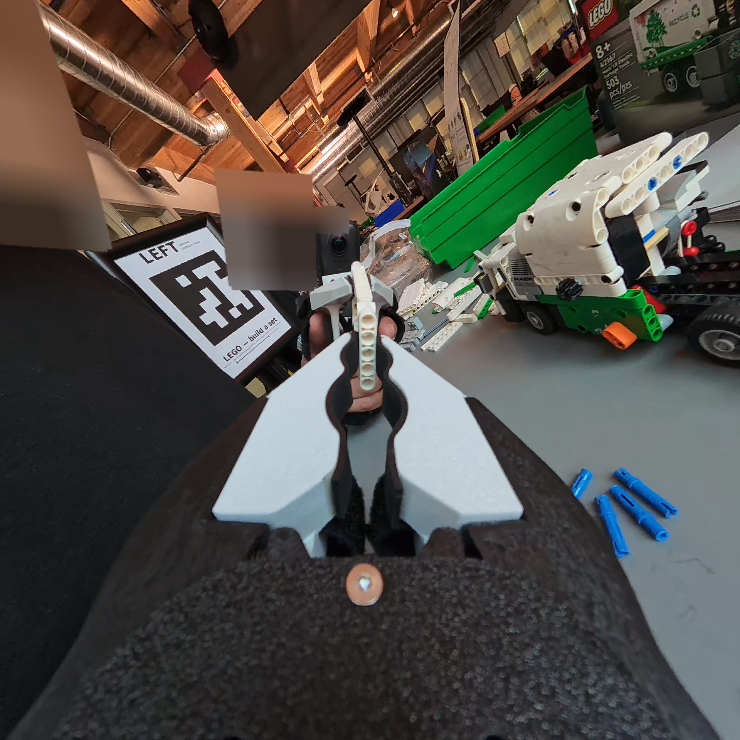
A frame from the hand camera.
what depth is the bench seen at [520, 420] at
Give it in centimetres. 20.4 centimetres
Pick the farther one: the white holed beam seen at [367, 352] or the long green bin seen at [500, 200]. The long green bin
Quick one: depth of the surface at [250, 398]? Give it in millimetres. 369 millimetres
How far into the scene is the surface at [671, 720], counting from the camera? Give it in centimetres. 4.0 centimetres
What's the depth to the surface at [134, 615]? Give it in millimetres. 49 millimetres
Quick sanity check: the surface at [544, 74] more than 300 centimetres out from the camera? Yes
